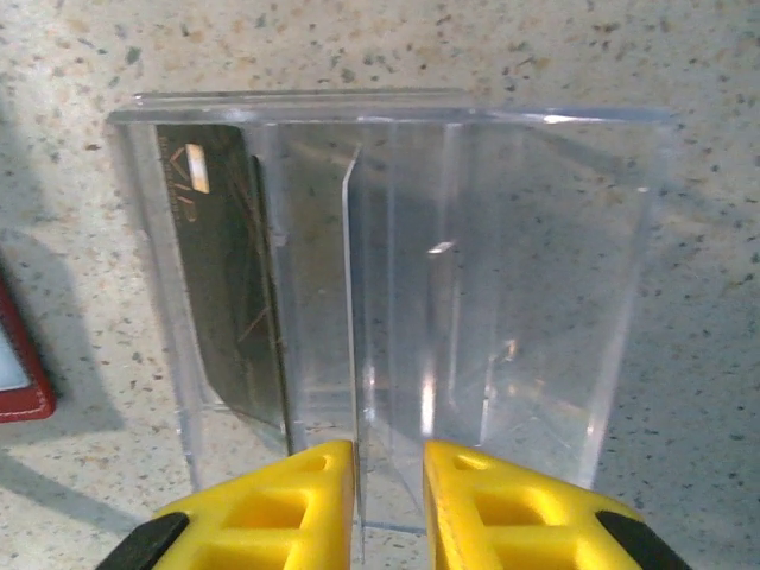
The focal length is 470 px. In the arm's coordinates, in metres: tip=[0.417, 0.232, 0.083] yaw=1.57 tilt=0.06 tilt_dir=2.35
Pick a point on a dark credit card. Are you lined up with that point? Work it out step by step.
Dark credit card: pixel (226, 273)
Where the gripper would land: (377, 311)
Offset right in the picture ≈ -0.037 m
Offset up in the picture ≈ 0.028 m
Picture right, in the arm's axes = (cos(yaw), sin(yaw)) = (cos(1.57), sin(1.57)) = (0.001, 1.000)
Picture up, in the arm's axes = (-sin(yaw), cos(yaw)) = (-1.000, 0.001)
Move = offset right * picture right + offset up * picture up = -0.037 * (0.001, 1.000) + 0.028 * (-1.000, 0.001) = (-0.028, -0.037) m
New position = tip + move = (0.417, 0.232) + (-0.028, -0.037) = (0.389, 0.195) m
Length of the move = sqrt((-0.028)^2 + (-0.037)^2) = 0.046 m
Lined up (within 0.02 m)? 0.046 >= 0.02, so no
